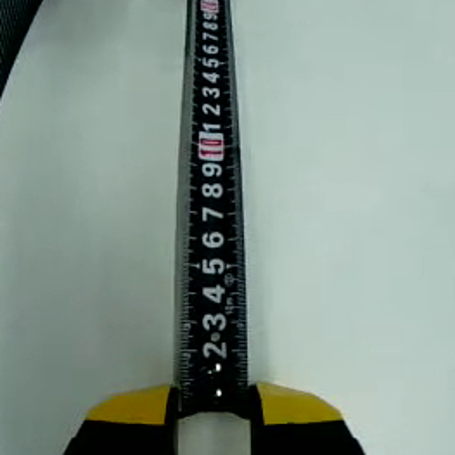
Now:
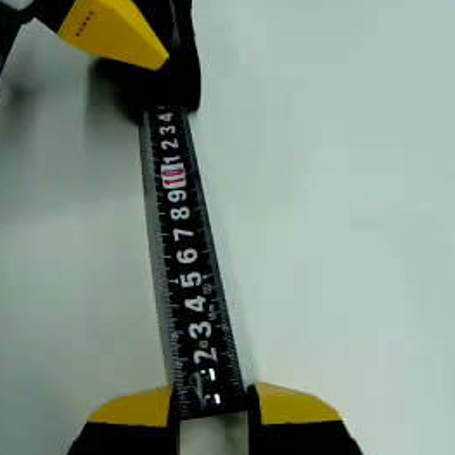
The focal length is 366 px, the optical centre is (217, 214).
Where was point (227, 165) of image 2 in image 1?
[252, 16]
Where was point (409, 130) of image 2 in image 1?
[416, 22]
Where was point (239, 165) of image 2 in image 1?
[262, 17]
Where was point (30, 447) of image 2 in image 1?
[37, 212]
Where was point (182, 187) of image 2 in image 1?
[211, 17]
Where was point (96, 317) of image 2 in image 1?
[121, 108]
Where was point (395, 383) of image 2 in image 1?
[369, 198]
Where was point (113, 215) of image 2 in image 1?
[152, 41]
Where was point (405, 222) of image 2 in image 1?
[398, 80]
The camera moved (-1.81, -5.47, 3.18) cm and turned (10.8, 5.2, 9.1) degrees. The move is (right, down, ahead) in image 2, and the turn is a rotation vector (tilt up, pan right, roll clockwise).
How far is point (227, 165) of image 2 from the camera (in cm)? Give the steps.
Match in image 1: (252, 16)
Lens distortion: too large to triangulate
Depth by eye ≈ 18.0 cm
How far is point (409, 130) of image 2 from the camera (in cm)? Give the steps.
Match in image 1: (416, 22)
Lens distortion: too large to triangulate
Depth by eye ≈ 18.5 cm
